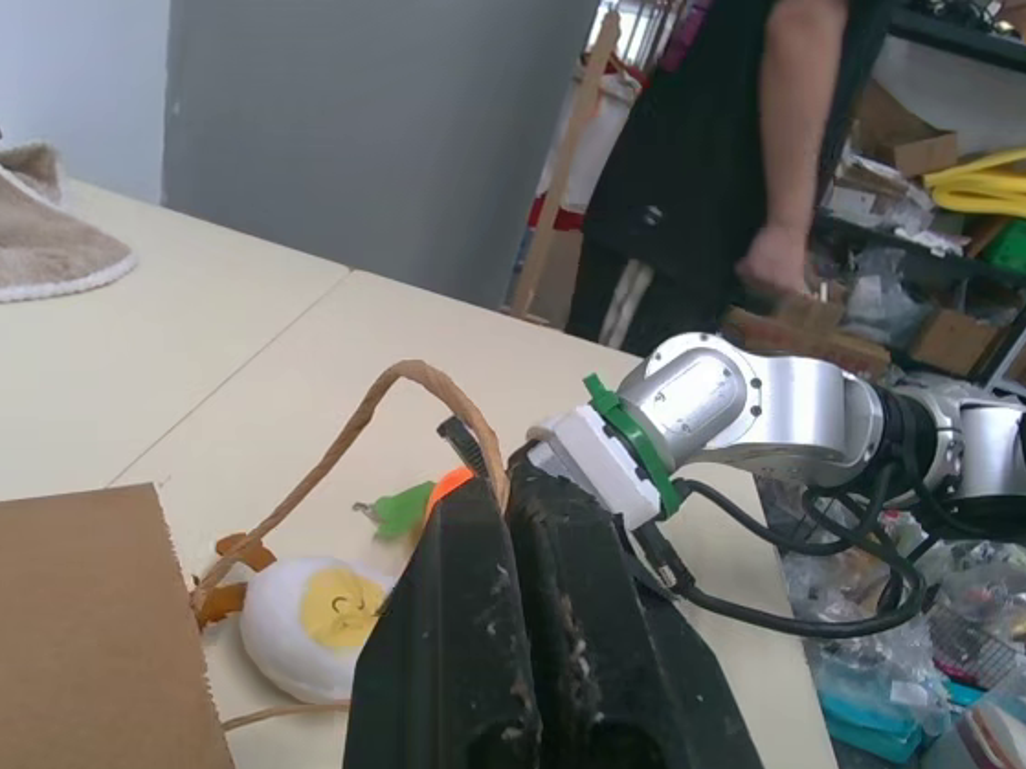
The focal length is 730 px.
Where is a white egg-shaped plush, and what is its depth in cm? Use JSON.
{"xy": [311, 610], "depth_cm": 28.0}
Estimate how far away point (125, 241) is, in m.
0.629
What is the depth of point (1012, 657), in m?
1.158
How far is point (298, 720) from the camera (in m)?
0.285
